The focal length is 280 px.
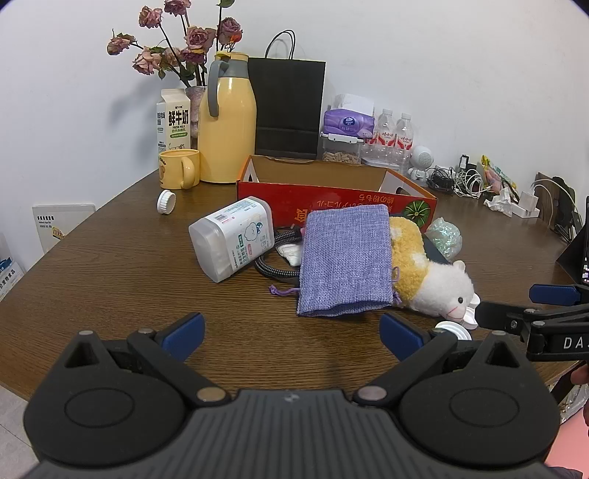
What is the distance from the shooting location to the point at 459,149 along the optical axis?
83.4 centimetres

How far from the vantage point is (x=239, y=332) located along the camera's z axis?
229 mm

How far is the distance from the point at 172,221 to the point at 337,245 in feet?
0.93

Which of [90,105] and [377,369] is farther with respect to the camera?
[90,105]

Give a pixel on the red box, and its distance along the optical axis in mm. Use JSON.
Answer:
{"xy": [331, 200], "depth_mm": 403}

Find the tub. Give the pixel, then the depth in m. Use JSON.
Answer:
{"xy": [235, 241], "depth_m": 0.273}

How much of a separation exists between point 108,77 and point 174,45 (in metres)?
0.27

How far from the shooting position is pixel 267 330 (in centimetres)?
23.5

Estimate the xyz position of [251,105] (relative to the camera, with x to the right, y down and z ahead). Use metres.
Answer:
(-0.094, -0.325, 0.571)

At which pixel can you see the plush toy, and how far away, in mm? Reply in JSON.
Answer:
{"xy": [434, 276], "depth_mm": 246}

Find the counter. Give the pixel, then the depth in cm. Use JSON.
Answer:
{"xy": [110, 279], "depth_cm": 26.9}

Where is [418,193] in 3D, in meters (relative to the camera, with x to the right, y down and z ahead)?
(0.236, -0.100, 0.473)

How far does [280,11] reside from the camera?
2.001ft

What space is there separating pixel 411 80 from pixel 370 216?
733 millimetres

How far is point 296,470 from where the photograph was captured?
0.120ft

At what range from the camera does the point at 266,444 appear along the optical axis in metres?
0.04

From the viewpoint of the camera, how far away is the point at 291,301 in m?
0.27

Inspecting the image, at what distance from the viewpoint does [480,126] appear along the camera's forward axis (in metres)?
0.79

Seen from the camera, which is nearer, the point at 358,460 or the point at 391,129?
the point at 358,460

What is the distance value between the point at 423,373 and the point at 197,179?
61.3cm

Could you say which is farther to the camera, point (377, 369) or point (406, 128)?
point (406, 128)

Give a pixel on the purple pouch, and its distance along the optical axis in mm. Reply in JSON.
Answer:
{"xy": [344, 259], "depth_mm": 263}
